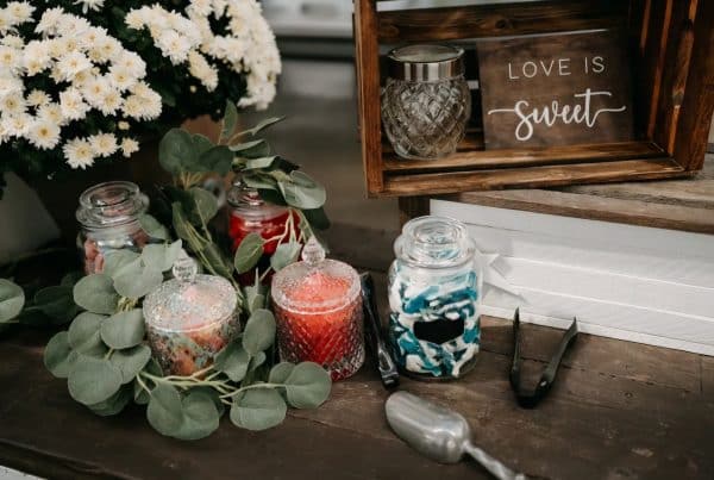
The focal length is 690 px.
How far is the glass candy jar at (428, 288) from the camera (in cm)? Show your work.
Endpoints: (434, 215), (434, 379)
Real size: about 22.0 cm
Size in the image = 379 - 215 = 164 px
Distance from the camera = focal length * real size / size in the image = 690 * 22.0 / 164 = 92.6 cm
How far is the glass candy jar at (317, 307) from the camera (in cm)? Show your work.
Endpoints: (312, 235), (320, 365)
Real size: about 18.0 cm
Size in the image = sqrt((320 - 312)^2 + (365 - 235)^2) = 130 px
Distance from the camera = focal length * real size / size in the image = 690 * 18.0 / 130 = 95.5 cm
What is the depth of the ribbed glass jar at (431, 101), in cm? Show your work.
Endpoints: (427, 43), (427, 159)
Real size: about 17.9 cm
Size in the image = 159 - 43 = 116 px
Distance from the camera = focal length * real size / size in the image = 690 * 17.9 / 116 = 106.5 cm
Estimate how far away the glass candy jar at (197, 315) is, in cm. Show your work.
Endpoints: (230, 282), (159, 365)
Real size: about 14.6 cm
Size in the image = sqrt((230 - 159)^2 + (365 - 282)^2) = 109 px
Distance from the camera = focal length * real size / size in the image = 690 * 14.6 / 109 = 92.4 cm
